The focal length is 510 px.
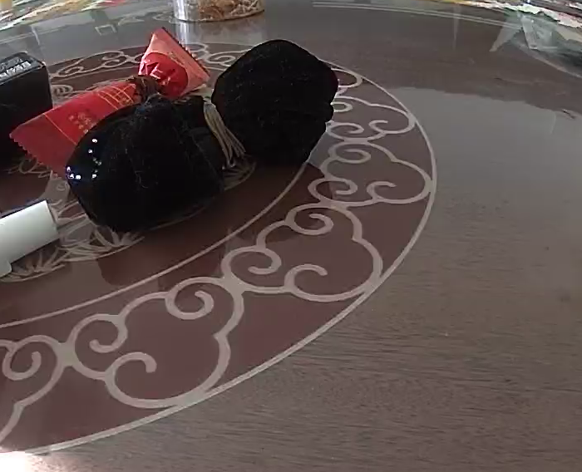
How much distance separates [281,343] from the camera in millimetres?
145

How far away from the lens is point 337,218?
190 mm

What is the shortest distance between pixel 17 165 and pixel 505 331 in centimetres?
23.5

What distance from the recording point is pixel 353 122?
252 millimetres

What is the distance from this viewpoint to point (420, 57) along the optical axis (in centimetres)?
33.8

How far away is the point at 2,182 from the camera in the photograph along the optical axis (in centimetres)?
22.6

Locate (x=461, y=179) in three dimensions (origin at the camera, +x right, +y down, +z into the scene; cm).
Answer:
(7.3, -2.7, 21.3)

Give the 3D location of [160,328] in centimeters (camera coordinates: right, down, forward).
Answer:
(-3.9, 2.7, 15.0)

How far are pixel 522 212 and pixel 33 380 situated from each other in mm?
191

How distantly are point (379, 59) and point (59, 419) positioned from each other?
0.294 m

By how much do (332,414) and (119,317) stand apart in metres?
0.074

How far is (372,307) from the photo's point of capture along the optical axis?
0.155 m

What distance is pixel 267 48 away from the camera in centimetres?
20.7

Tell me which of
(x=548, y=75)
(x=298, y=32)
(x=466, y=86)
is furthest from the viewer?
(x=298, y=32)

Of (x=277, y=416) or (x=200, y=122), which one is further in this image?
(x=200, y=122)

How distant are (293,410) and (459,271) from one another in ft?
0.256

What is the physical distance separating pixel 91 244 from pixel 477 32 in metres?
0.375

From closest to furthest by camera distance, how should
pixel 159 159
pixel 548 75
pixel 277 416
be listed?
pixel 277 416 → pixel 159 159 → pixel 548 75

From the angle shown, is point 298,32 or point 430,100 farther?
point 298,32

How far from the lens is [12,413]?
126 millimetres

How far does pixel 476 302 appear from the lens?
15.7cm

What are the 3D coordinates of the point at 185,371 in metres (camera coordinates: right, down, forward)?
(-0.030, 0.037, 0.137)
